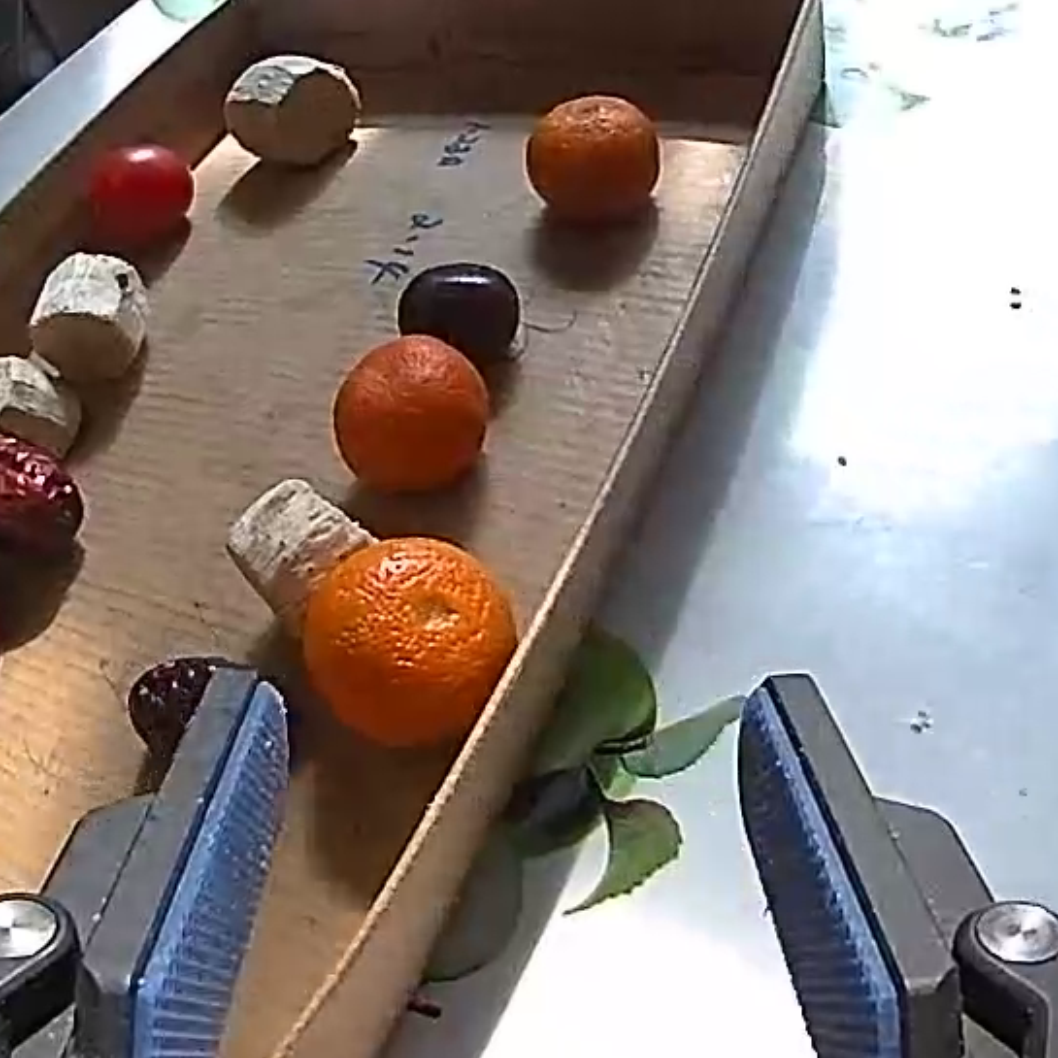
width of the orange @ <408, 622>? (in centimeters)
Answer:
I'd put it at 3.3 centimetres.
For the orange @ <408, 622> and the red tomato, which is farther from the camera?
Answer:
The red tomato is deeper.
